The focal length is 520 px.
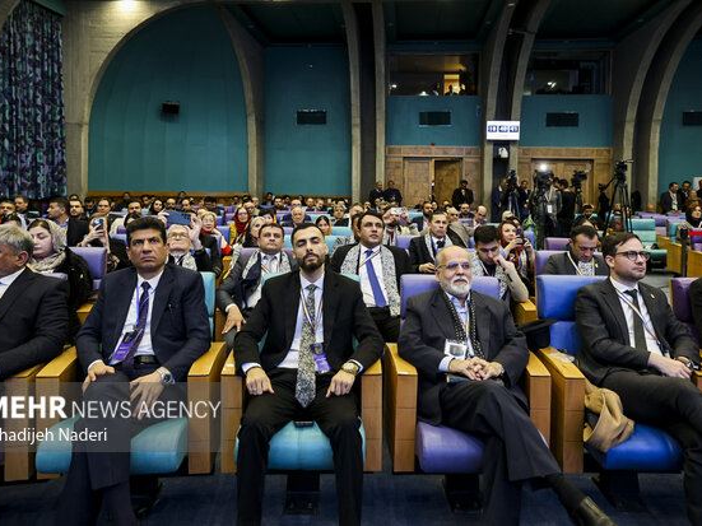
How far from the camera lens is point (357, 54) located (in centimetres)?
1208

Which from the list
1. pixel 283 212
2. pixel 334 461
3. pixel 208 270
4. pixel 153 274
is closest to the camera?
pixel 334 461

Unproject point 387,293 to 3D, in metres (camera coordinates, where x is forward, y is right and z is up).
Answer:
(3.58, 0.25, -0.21)

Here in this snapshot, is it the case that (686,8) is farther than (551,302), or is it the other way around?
(686,8)

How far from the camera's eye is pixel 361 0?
10.2m

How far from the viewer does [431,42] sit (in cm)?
1366

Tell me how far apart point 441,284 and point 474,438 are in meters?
0.80

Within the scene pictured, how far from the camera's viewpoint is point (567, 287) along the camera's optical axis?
2.80m

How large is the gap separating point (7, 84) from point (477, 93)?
34.7ft

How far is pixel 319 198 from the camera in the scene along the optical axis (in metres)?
14.2

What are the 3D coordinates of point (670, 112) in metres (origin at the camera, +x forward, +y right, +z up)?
(13.68, 8.24, 3.88)

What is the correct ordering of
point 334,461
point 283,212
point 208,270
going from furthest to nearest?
point 283,212, point 208,270, point 334,461

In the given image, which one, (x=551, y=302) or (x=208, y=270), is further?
(x=208, y=270)

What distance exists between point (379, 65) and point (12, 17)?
7.38m

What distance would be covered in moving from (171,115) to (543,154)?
966 centimetres

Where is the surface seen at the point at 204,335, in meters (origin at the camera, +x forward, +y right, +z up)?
(2.41, -0.68, -0.34)

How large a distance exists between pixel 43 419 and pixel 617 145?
14.5 metres

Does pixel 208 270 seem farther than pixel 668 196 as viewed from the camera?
No

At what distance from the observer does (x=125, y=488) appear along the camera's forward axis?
73.6 inches

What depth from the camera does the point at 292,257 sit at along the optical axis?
368 centimetres

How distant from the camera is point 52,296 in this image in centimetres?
238

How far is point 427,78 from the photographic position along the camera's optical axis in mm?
14100

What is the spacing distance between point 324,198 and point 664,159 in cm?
892
